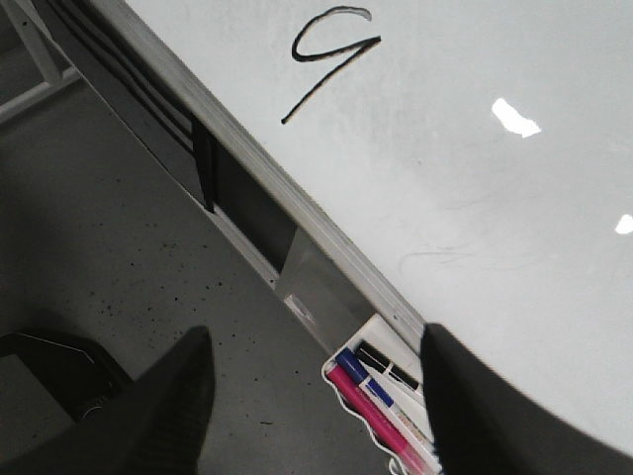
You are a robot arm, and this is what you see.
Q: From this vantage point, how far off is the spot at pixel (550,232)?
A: 25.8 cm or so.
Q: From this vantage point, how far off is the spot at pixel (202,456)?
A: 96.7 cm or so.
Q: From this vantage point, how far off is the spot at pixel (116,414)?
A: 7.6 cm or so.
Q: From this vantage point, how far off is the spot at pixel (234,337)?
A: 109.3 cm or so.
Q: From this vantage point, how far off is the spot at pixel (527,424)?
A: 7.3 cm or so.
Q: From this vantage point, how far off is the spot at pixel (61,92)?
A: 117.1 cm or so.
